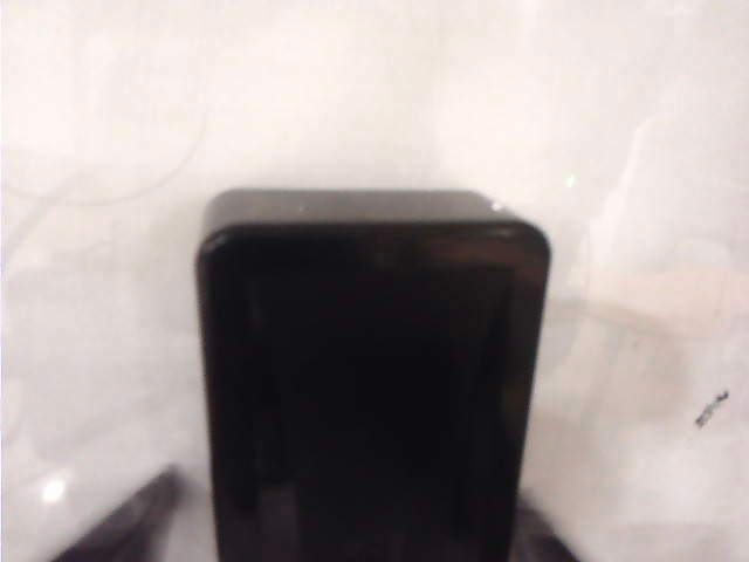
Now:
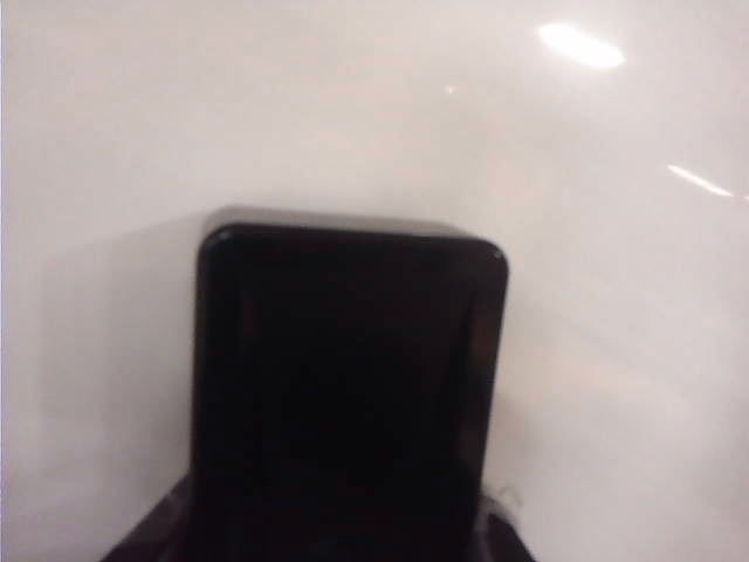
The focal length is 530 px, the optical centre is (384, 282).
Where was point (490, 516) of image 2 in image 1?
on the gripper
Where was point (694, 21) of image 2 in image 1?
out of view
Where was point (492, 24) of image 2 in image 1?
out of view
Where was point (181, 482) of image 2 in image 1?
on the gripper
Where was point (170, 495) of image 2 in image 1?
on the gripper
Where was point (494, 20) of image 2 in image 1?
out of view
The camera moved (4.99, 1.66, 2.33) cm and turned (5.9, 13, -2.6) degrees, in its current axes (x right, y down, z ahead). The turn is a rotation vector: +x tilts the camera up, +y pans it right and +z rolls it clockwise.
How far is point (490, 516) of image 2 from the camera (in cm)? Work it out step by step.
Same point in image 1: it moves with the camera, so can't triangulate
Estimated depth ≈ 8.8 cm
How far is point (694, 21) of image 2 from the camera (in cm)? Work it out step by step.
Same point in image 1: out of view, so can't triangulate
Estimated depth ≈ 11.4 cm
